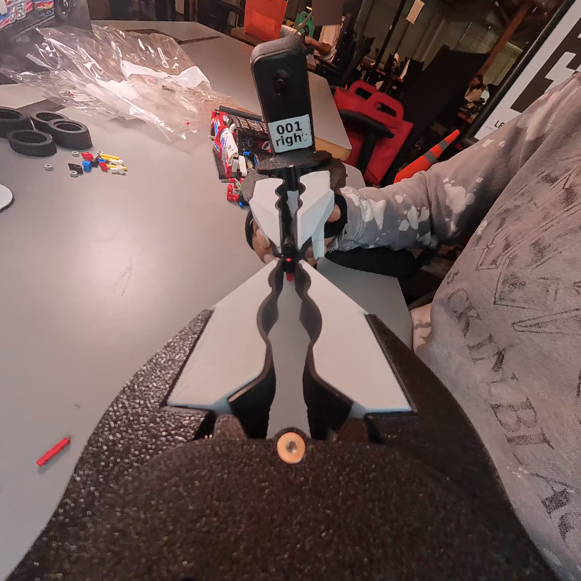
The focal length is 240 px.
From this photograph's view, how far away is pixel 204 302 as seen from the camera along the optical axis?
251 millimetres

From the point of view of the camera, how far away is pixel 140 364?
196mm

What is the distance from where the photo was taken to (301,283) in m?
0.122

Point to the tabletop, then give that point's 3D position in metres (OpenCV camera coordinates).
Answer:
(126, 251), at (-0.176, -0.042, 0.261)

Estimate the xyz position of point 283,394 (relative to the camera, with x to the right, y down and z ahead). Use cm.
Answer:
(-0.7, 9.2, 21.5)

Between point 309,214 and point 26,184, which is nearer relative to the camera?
point 309,214

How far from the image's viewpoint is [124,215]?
0.294 meters

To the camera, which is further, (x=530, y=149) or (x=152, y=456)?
(x=530, y=149)

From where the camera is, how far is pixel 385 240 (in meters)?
0.366

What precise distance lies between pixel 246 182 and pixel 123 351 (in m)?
0.176

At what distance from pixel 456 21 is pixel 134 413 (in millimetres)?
7056

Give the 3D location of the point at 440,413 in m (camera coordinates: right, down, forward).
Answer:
(0.038, 0.031, 0.062)

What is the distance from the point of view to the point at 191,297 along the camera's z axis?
25.0cm

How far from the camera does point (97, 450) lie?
0.178 ft

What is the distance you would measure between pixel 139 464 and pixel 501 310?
27.5cm

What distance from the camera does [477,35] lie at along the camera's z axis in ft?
14.247

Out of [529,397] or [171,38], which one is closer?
[529,397]

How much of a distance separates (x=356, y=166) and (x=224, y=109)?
784 mm
